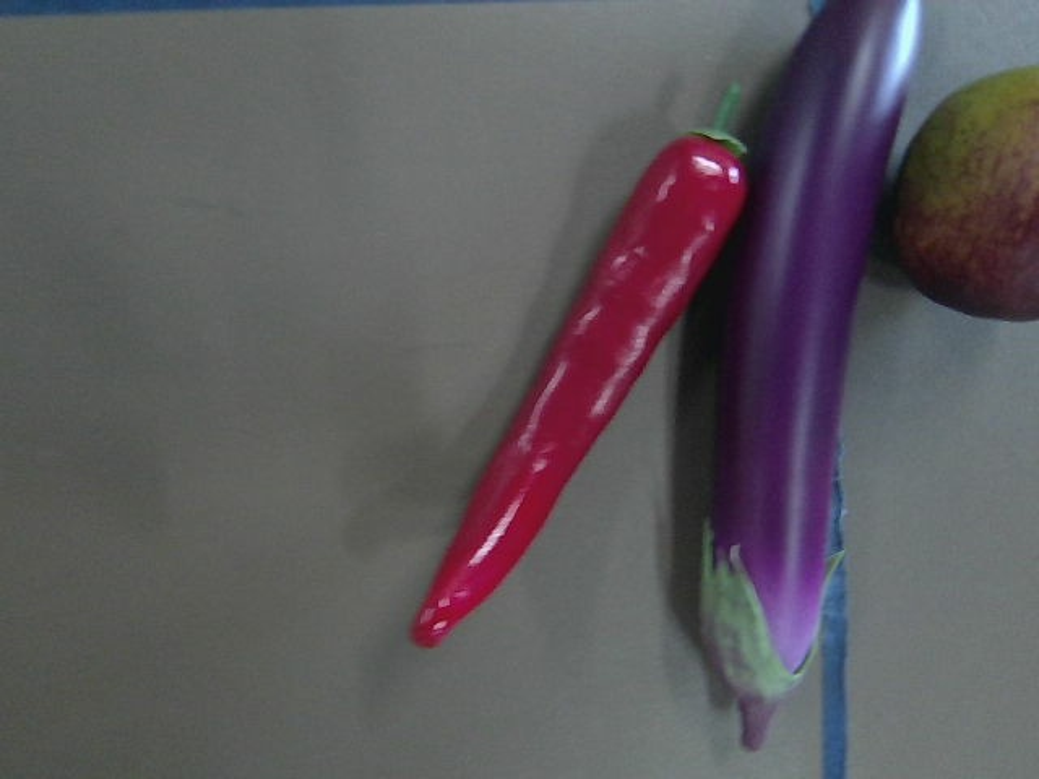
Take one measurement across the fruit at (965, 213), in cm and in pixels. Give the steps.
True size ≈ 6.8 cm
Opposite edges: (965, 86), (965, 312)
Apparent size = 312 − 86 = 226 px
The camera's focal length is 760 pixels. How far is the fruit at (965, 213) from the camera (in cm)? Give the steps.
Distance = focal length × true size ÷ apparent size = 760 × 6.8 ÷ 226 = 22.9 cm
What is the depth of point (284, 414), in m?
0.242
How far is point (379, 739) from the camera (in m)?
0.256
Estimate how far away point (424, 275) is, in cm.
24.6
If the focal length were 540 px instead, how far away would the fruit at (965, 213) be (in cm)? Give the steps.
Distance = focal length × true size ÷ apparent size = 540 × 6.8 ÷ 226 = 16.2 cm
